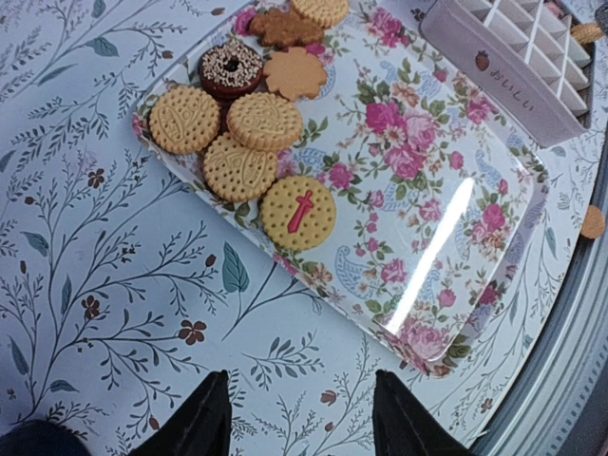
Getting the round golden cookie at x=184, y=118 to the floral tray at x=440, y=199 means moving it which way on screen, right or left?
right
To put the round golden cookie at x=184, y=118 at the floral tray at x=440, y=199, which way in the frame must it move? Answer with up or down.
down
